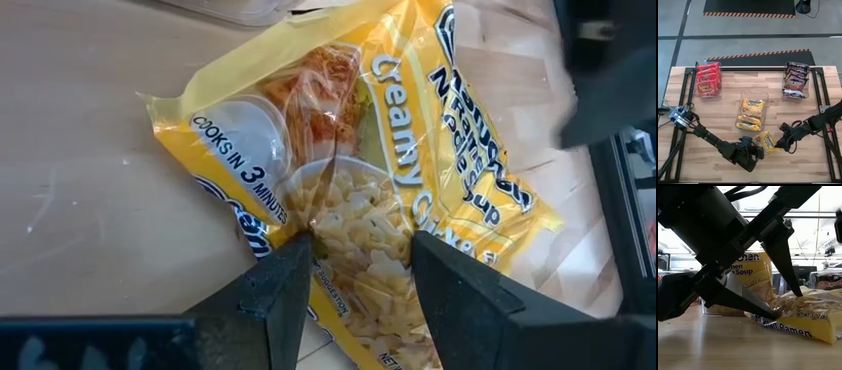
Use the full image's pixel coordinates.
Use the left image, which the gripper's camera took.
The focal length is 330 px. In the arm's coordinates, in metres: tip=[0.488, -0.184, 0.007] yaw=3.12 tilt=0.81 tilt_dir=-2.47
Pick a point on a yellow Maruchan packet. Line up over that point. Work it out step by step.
Yellow Maruchan packet: at (399, 176)
Where the gripper would land: (361, 246)
Offset right in the image ≈ 0.000 m
Offset up in the image ≈ 0.021 m
Image right, in the arm's axes = (cos(yaw), sin(yaw)) = (cos(3.12), sin(3.12)) = (-1.000, 0.022)
Image up, in the arm's axes = (-sin(yaw), cos(yaw)) = (-0.022, -1.000)
Move = offset right × image right + offset up × image up = 0.000 × (-1.000, 0.022) + 0.021 × (-0.022, -1.000) = (0.000, -0.021) m
Target = tip + move = (0.488, -0.184) + (0.000, -0.021) = (0.488, -0.205) m
Length of the move = √(0.000² + (-0.021)²) = 0.021 m
Lined up before the move (within 0.02 m)? 0.021 ≥ 0.02, so no
